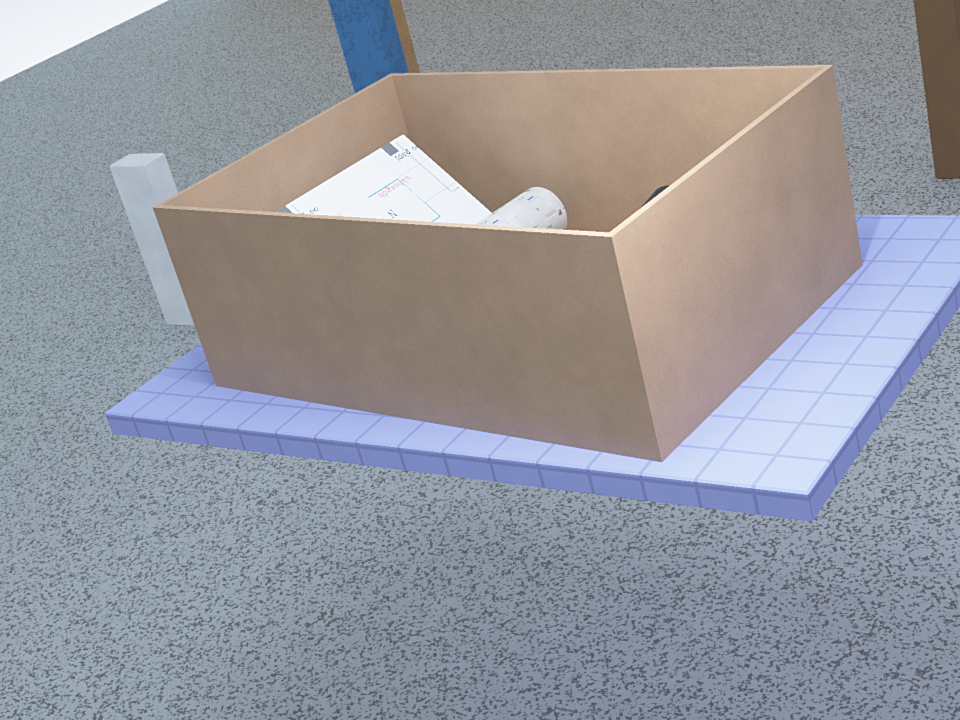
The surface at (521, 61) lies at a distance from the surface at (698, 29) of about 1.9 feet.
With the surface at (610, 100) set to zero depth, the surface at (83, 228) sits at 9.2 feet.
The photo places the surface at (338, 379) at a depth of 5.3 feet.
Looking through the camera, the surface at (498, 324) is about 4.7 feet away.
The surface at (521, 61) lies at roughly 16.5 feet from the camera.
